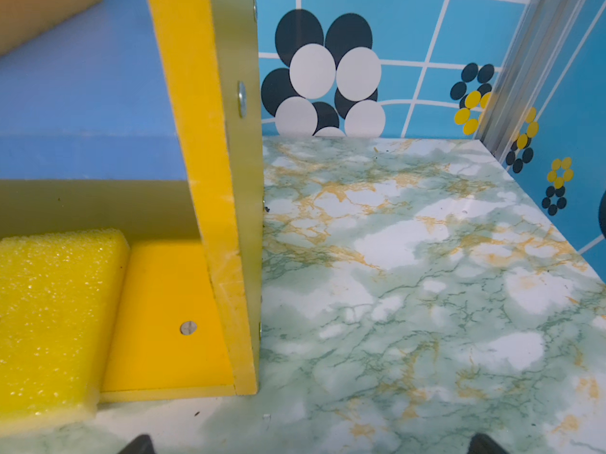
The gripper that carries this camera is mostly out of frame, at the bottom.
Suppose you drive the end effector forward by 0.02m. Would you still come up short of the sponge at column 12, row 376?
Yes.

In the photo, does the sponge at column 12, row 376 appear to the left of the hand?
Yes.

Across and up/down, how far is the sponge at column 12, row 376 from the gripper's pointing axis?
Left by 0.137m; down by 0.021m.

